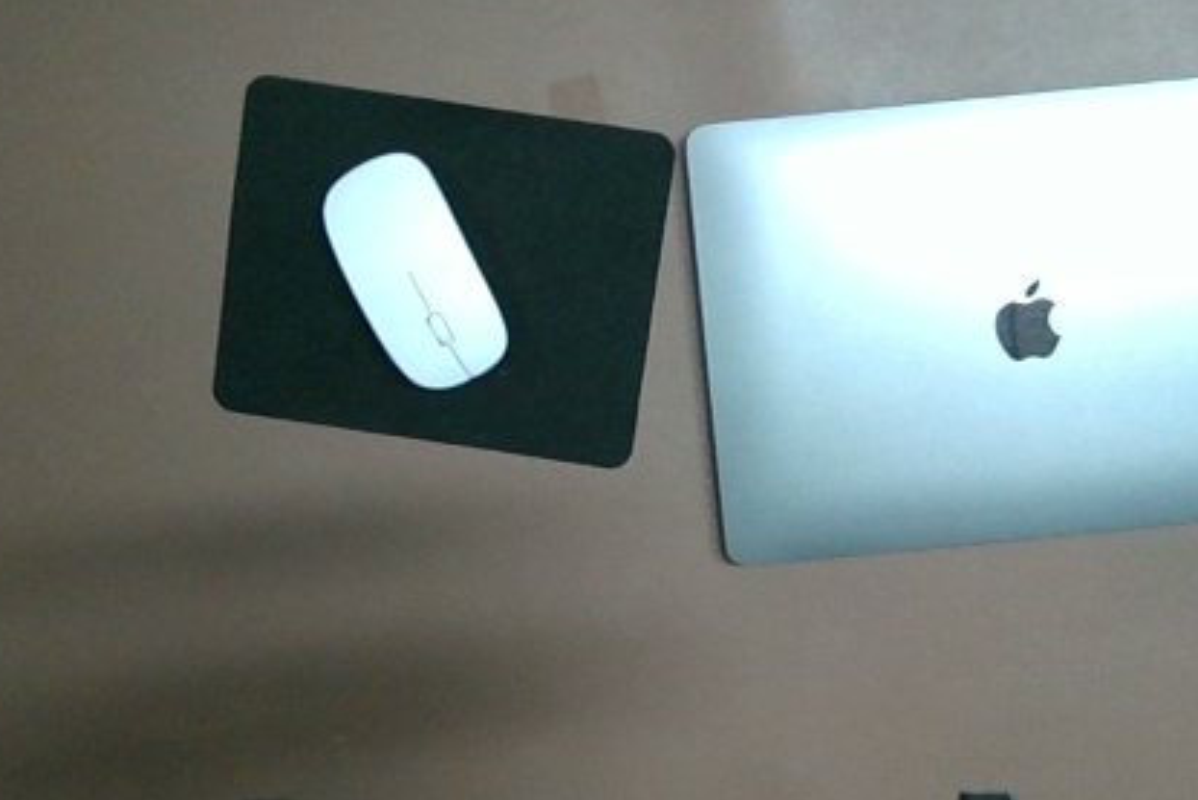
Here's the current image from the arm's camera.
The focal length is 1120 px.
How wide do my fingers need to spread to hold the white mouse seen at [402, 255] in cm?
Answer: 5.6 centimetres
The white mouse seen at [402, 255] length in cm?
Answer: 11.1 centimetres
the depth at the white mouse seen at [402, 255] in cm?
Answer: 51.4 centimetres
